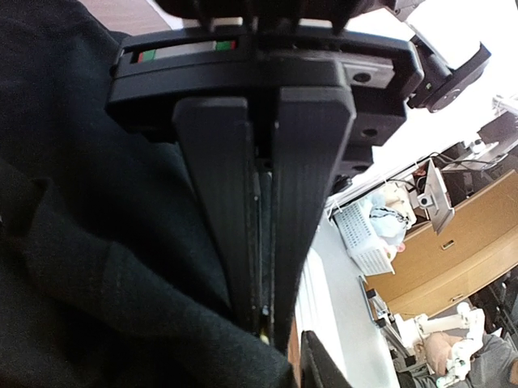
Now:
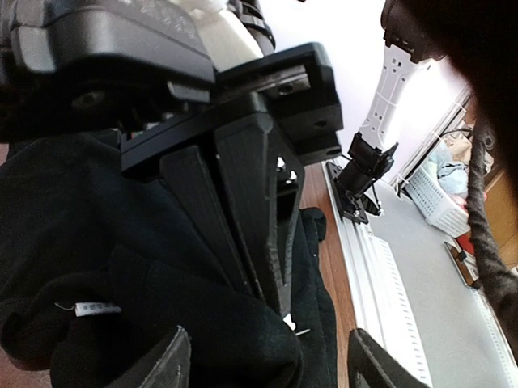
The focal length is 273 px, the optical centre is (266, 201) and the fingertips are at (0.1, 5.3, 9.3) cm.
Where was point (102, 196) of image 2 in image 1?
[75, 81]
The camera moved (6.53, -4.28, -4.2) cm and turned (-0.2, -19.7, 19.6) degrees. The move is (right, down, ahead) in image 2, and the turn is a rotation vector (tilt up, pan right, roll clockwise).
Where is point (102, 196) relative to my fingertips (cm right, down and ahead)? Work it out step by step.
Match in image 1: (75, 81)
Lens distortion: too large to triangulate
Estimated depth ≈ 25.4 cm
Right of the camera ≈ -17.4 cm
Down from the camera ≈ -0.6 cm
Offset = (right, down, depth) - fingertips = (-17.4, -0.6, 25.4) - (0.1, 5.3, 9.3) = (-17.5, -5.9, 16.1) cm
Between the fingers? no
